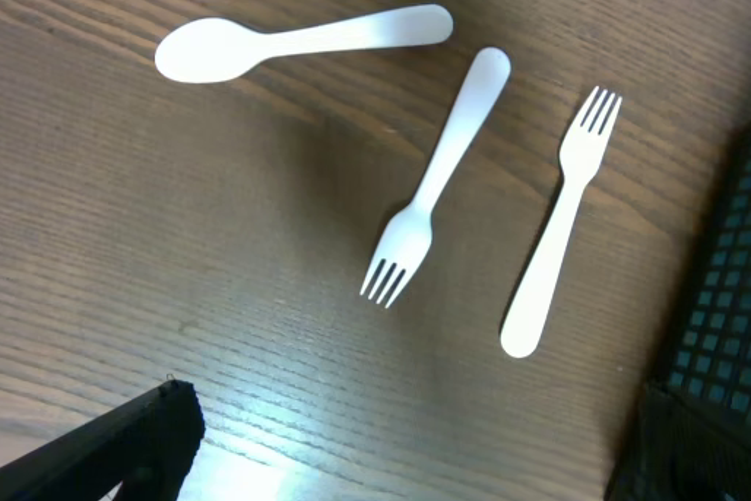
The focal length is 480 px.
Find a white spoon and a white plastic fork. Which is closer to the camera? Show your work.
White spoon: at (209, 51), depth ~ 24.8 cm
White plastic fork: at (592, 127), depth ~ 28.5 cm
Comparison: 24.8 < 28.5
Answer: white spoon
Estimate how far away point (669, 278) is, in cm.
29.2
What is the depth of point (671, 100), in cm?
29.7
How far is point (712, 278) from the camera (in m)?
0.270
